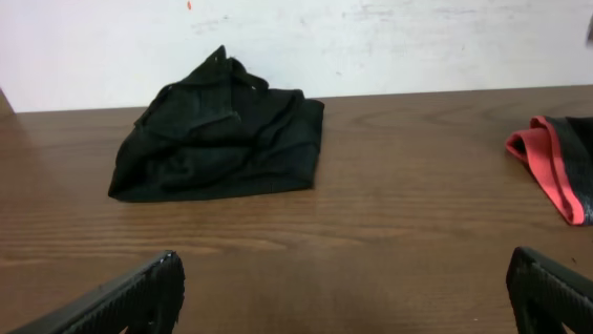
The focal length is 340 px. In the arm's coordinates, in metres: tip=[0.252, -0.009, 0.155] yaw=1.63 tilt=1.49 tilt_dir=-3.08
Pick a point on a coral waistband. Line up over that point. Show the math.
Coral waistband: at (545, 167)
Where the gripper would land: below the picture
Error right in the picture ~ 0.237 m
Error up in the picture ~ 0.261 m
Picture right, in the arm's axes = (cos(yaw), sin(yaw)) = (cos(1.63), sin(1.63)) = (-0.059, 0.998)
Picture up, in the arm's axes = (-sin(yaw), cos(yaw)) = (-0.998, -0.059)
Move = error right * picture right + error up * picture up = 0.237 * (-0.059, 0.998) + 0.261 * (-0.998, -0.059) = (-0.274, 0.221) m
Target = tip + move = (0.252, -0.009) + (-0.274, 0.221) = (-0.022, 0.212) m
Length of the move = sqrt((-0.274)**2 + 0.221**2) = 0.352 m
Already lined up (within 0.02 m)? 0.352 >= 0.02, so no
